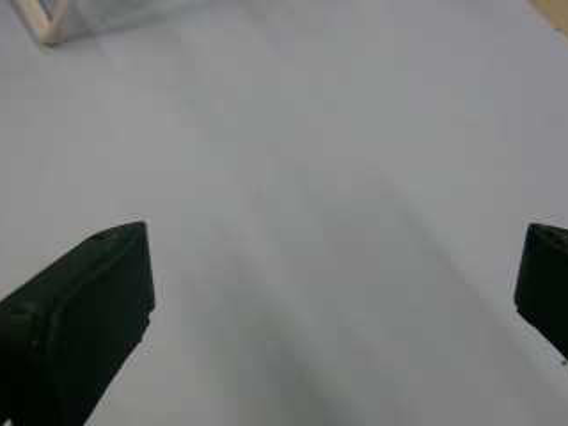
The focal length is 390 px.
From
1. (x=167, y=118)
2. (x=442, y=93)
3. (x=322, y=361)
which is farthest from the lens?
(x=442, y=93)

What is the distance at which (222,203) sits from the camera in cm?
20.1

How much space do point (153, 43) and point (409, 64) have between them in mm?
165

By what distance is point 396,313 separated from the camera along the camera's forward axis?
0.610 feet

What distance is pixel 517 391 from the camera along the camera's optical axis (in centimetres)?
17.6

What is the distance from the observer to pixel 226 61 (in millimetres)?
241

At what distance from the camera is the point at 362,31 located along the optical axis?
263 mm

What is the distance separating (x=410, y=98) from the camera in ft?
0.796

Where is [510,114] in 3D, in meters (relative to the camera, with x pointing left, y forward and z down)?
(-0.148, 0.245, -0.065)

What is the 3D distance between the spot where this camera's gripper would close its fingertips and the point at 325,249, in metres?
0.085

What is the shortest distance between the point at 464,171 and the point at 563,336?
0.536 ft

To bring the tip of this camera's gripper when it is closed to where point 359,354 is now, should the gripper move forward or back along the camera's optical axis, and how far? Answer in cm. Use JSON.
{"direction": "forward", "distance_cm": 6.5}

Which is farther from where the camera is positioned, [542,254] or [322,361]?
[322,361]

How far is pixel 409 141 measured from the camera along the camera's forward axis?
0.228 meters

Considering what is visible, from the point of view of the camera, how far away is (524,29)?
0.921 ft

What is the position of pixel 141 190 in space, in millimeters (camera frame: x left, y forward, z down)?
(73, 200, -11)

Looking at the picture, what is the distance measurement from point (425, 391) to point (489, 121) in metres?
0.170

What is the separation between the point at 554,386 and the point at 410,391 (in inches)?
2.85

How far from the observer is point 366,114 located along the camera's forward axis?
23.4cm

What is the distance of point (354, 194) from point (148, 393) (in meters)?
0.137

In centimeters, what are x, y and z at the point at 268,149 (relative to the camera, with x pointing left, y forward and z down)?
(0.8, 21.7, -3.5)

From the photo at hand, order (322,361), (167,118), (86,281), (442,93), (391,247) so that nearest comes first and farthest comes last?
(86,281)
(322,361)
(391,247)
(167,118)
(442,93)

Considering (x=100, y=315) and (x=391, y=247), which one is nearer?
(x=100, y=315)

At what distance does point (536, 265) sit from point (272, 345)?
0.122m

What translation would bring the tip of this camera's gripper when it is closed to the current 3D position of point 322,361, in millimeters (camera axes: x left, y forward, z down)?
(-4, 62, 61)

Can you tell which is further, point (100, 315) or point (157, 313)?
point (157, 313)

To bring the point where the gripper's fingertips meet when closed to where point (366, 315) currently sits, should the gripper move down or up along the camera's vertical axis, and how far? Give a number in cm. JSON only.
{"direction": "down", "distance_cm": 4.3}
